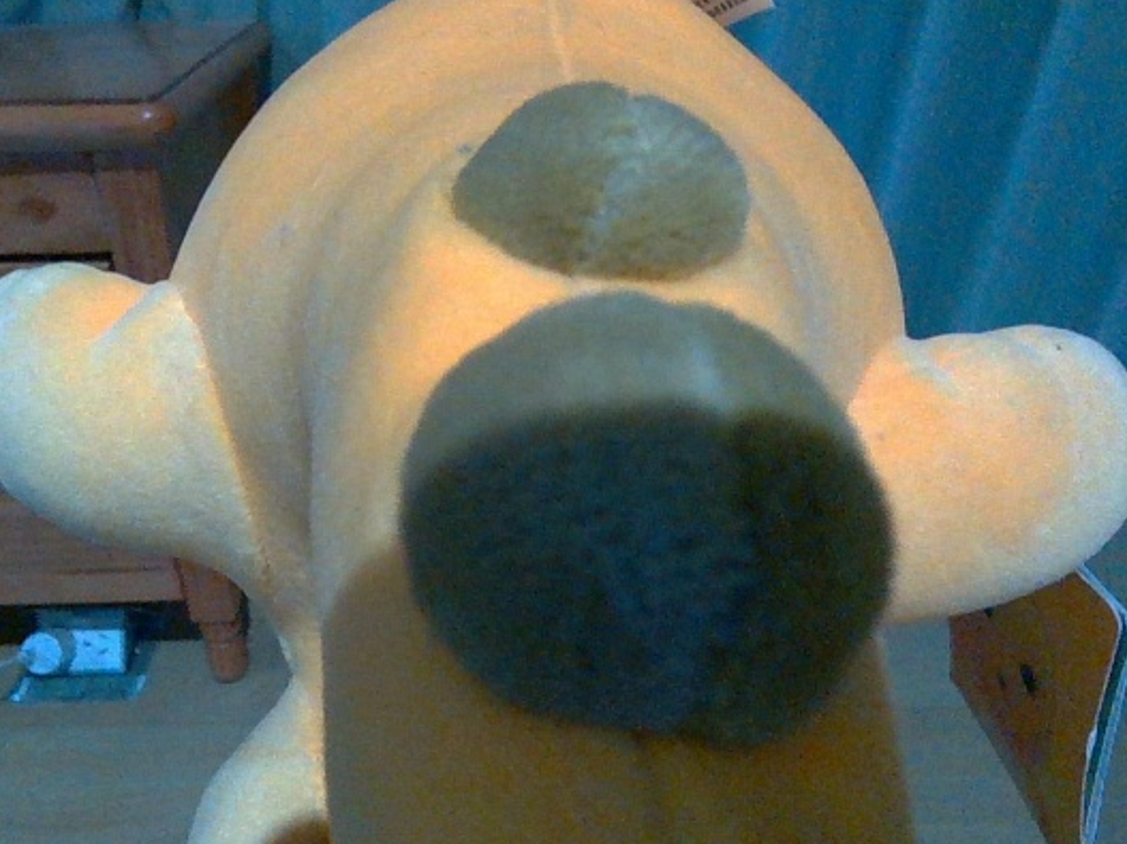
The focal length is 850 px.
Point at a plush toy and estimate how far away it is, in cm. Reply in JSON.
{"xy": [522, 372], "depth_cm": 5.4}
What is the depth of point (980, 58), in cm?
79.7
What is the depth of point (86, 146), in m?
0.506
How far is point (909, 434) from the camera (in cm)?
11.3
